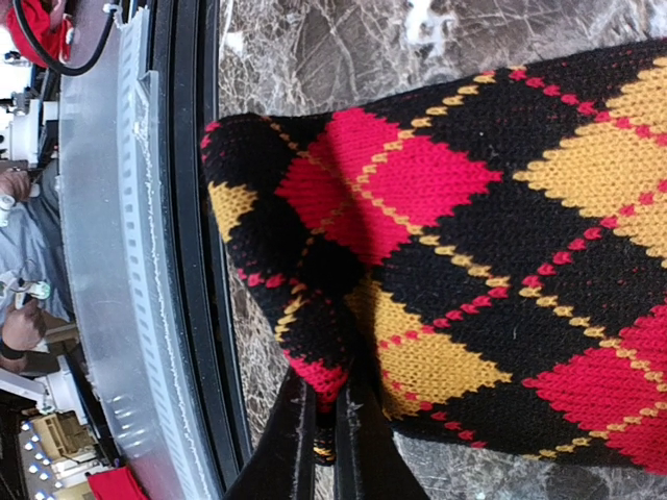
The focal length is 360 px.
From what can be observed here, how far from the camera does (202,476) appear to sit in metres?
0.201

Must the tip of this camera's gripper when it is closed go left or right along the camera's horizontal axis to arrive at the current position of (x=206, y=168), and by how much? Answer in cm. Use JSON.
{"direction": "left", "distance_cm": 2.5}

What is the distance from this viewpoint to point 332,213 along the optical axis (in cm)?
7.5

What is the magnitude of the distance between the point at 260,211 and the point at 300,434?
40 mm

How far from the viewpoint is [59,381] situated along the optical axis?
0.691 metres

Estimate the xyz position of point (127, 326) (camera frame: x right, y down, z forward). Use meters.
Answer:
(-0.154, 0.060, 0.249)

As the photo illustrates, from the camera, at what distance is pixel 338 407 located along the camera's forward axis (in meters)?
0.063

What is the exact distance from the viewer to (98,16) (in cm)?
24.7

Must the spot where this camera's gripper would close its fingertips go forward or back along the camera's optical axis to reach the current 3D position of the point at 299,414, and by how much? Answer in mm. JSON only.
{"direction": "back", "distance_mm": 23}

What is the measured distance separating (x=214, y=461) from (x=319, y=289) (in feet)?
0.611

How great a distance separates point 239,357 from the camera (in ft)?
0.466

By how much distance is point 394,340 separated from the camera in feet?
0.238

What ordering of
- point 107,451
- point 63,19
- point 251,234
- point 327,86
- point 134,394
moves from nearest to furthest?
point 251,234 < point 327,86 < point 134,394 < point 63,19 < point 107,451

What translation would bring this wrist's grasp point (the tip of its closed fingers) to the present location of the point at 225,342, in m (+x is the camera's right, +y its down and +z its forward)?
(-0.043, 0.010, 0.067)

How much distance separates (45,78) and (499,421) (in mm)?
746

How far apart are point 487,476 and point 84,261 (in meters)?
0.420

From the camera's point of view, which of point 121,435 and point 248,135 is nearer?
point 248,135

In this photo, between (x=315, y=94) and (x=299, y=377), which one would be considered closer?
(x=299, y=377)

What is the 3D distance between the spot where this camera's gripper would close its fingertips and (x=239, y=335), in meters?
0.069

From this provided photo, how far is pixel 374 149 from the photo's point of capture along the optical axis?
0.068m

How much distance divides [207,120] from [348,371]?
0.366 ft

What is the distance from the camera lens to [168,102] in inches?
6.16

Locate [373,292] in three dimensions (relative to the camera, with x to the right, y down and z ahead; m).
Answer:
(0.011, 0.009, 0.076)

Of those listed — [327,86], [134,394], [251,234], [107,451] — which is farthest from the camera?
[107,451]

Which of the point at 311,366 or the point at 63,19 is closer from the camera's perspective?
the point at 311,366

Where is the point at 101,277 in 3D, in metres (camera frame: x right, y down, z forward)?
(-0.206, 0.025, 0.289)
